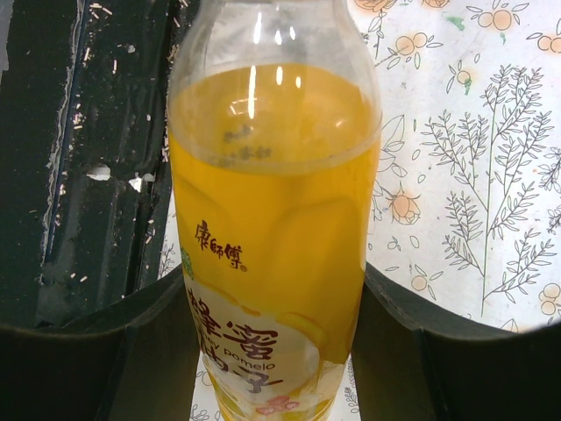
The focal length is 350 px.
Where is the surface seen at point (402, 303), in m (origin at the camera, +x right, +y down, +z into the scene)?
(0.032, 0.023, 0.090)

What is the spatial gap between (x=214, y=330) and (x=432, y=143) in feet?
0.598

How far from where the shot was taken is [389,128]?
0.717ft

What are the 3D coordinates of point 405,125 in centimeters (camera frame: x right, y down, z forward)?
(7.9, -5.6, 21.7)

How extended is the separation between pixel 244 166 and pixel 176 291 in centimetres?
4.9

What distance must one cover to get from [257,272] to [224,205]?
17mm

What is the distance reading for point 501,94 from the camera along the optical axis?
0.695 feet

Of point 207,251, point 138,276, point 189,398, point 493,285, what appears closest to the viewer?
point 207,251

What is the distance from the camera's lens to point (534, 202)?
20.7 centimetres

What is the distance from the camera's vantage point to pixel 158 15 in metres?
0.246

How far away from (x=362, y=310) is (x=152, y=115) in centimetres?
20.4

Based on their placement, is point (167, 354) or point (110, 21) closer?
point (167, 354)

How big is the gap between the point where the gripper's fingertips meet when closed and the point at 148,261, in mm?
127

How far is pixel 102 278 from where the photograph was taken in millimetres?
239

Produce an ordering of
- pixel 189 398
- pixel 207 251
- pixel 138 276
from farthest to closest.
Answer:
pixel 138 276 → pixel 189 398 → pixel 207 251

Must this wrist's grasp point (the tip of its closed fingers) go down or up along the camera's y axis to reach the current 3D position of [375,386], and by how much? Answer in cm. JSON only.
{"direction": "down", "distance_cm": 2.9}

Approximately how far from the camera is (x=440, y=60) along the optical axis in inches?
8.54

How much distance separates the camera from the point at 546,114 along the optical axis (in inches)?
8.21

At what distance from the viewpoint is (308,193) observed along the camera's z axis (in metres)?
0.071

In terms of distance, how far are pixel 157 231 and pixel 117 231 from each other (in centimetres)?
2.8

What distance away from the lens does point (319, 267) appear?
79 mm

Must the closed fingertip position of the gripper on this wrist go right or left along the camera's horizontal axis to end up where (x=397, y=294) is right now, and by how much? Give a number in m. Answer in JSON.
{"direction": "right", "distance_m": 0.034}

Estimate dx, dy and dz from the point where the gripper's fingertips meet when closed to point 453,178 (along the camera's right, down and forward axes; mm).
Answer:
(109, -41, 64)

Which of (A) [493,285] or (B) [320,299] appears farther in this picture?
(A) [493,285]

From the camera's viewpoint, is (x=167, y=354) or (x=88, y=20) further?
(x=88, y=20)

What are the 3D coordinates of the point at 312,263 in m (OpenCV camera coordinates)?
(0.007, 0.011, 0.078)

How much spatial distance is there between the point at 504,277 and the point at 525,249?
2.1 centimetres
